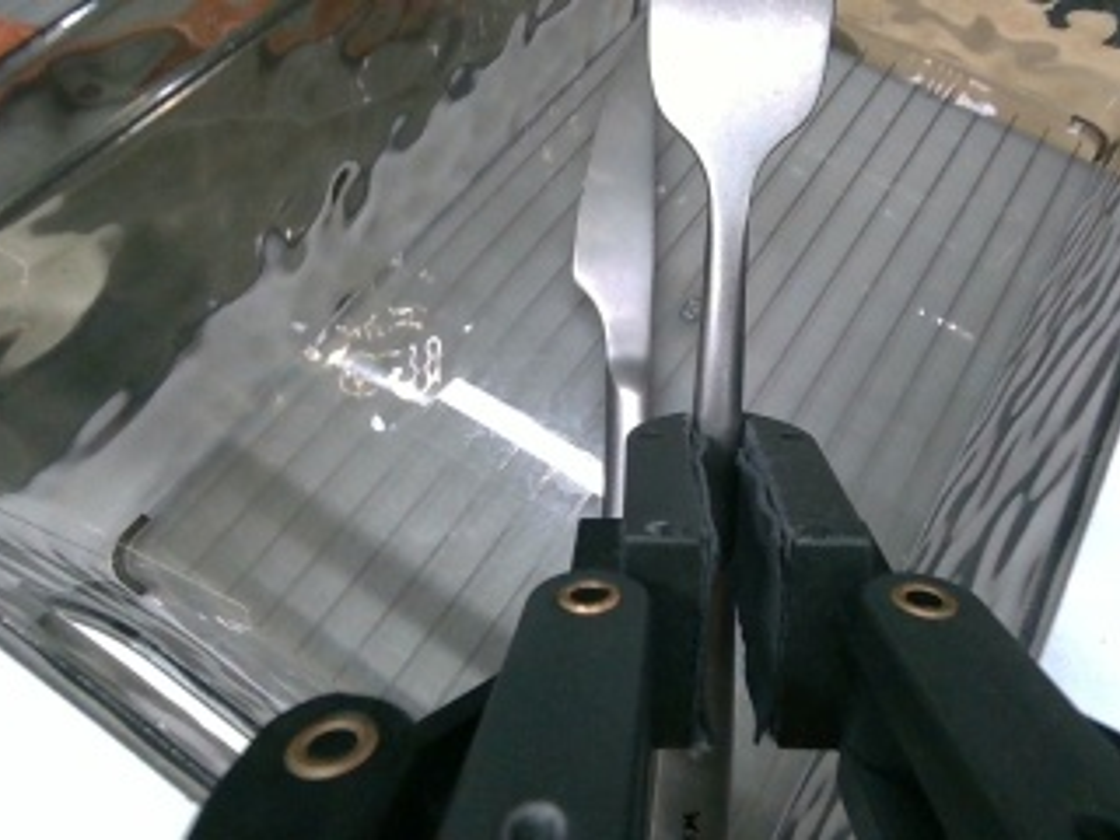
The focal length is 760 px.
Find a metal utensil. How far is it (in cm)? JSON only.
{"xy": [614, 218], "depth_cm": 20.6}
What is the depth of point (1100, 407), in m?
0.11
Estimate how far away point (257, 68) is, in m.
0.13
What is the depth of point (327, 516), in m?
0.17
